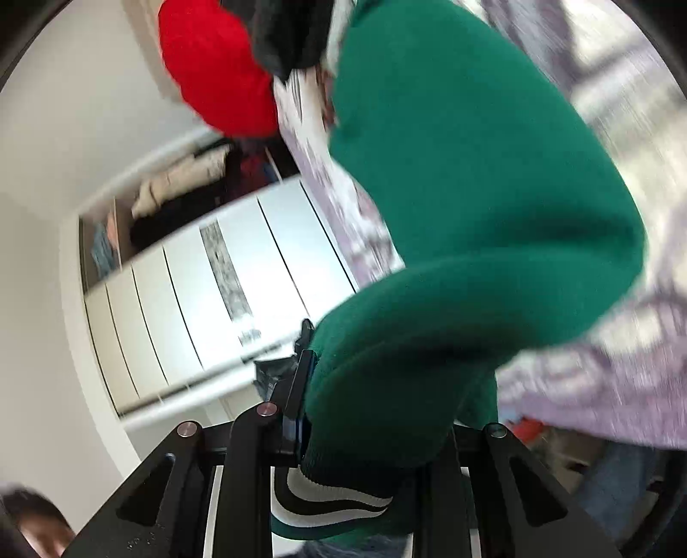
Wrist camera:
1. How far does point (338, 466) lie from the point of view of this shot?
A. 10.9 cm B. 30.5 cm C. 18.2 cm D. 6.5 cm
D
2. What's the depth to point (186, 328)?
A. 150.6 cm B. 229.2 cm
A
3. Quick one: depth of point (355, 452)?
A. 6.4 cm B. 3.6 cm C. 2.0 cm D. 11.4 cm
A
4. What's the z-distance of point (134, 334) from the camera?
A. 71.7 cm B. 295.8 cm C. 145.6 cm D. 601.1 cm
C
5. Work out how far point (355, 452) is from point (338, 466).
0.7 cm
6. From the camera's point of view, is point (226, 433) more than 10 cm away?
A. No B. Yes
A
